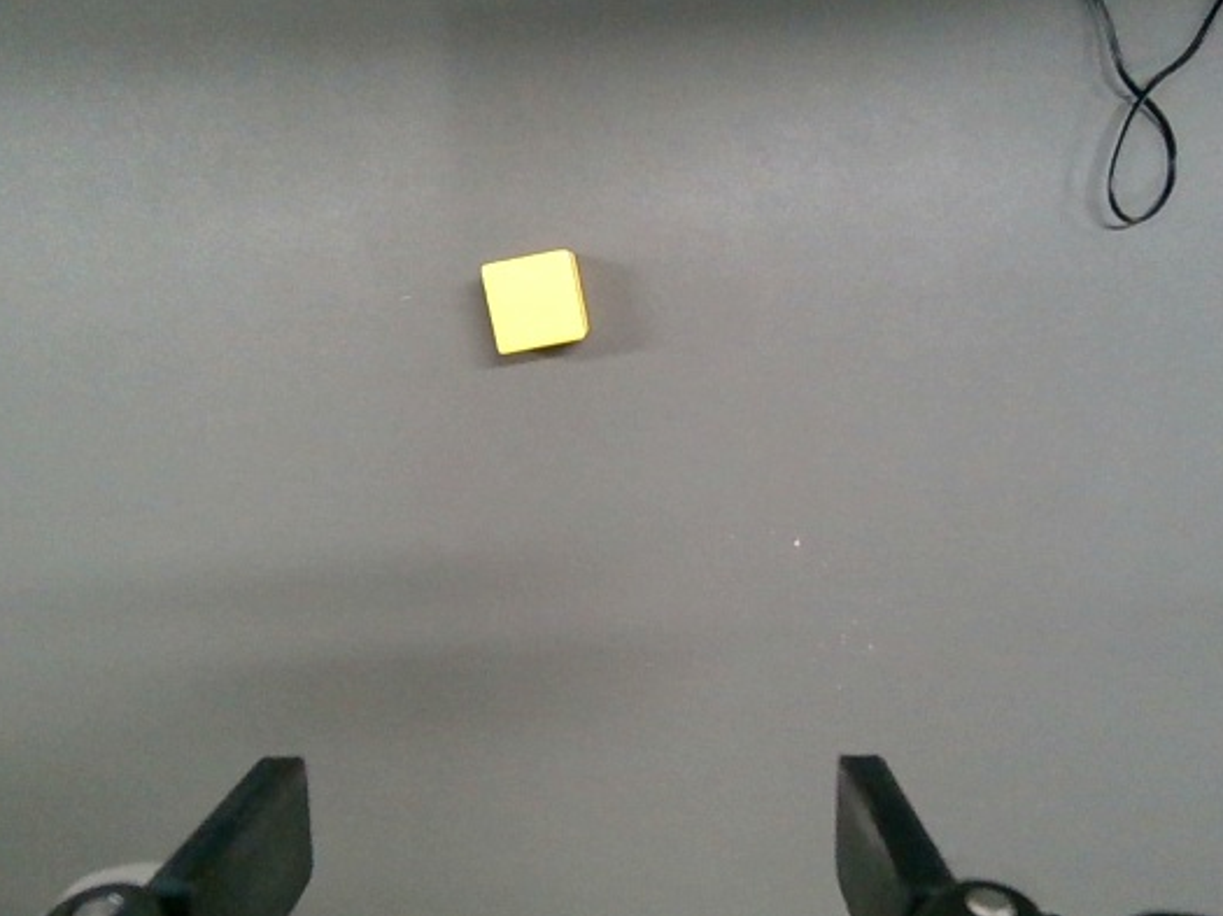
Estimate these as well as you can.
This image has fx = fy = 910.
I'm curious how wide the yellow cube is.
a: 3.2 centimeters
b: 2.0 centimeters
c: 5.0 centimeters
c
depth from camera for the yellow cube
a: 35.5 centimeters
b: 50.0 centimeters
b
